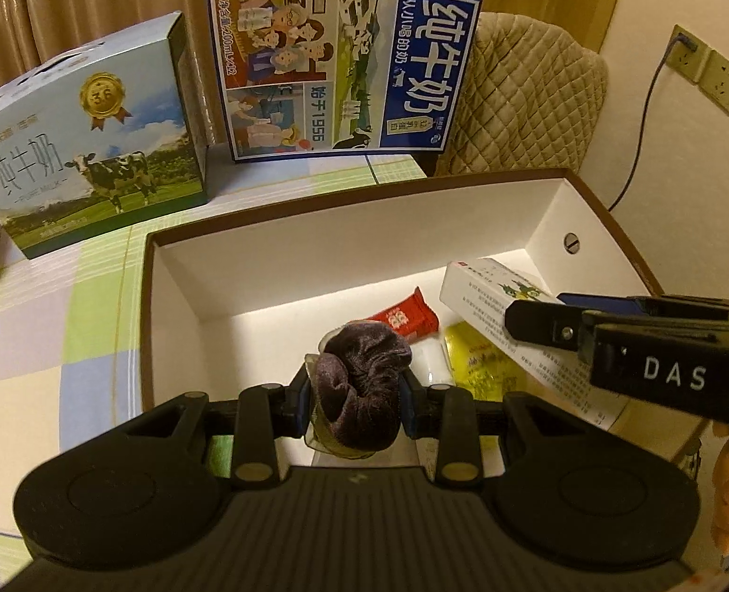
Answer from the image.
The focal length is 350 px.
Input: Is the camera closer to the spot at (512, 206) than to the dark scrunchie @ (362, 379)?
(a) No
(b) Yes
Output: a
Input: Identify whichever of the spot at (515, 151) and the white box @ (546, 213) lies farther from the camera.
(a) the white box @ (546, 213)
(b) the spot at (515, 151)
Output: b
Input: From this vantage point, how far off is the spot at (156, 63)?
(a) 39.7 centimeters
(b) 75.0 centimeters
(c) 142.0 centimeters
(d) 21.0 centimeters
Output: d
Input: How far is the spot at (557, 44) from me, looking through this camera?
(a) 12.0 centimeters
(b) 26.6 centimeters
(c) 39.6 centimeters
(d) 17.9 centimeters
Output: c
Input: Estimate the distance from the camera to the spot at (171, 389).
(a) 17.2 centimeters
(b) 5.7 centimeters
(c) 30.0 centimeters
(d) 9.9 centimeters
Output: a
Input: Looking at this photo, is the spot at (460, 341) or the spot at (499, 256) farther from where the picture was taken?
(a) the spot at (460, 341)
(b) the spot at (499, 256)
Output: b
Input: How far is the white box @ (546, 213) from the dark scrunchie @ (362, 379)?
(a) 52.8 centimeters
(b) 7.5 centimeters
(c) 27.6 centimeters
(d) 14.4 centimeters
Output: c
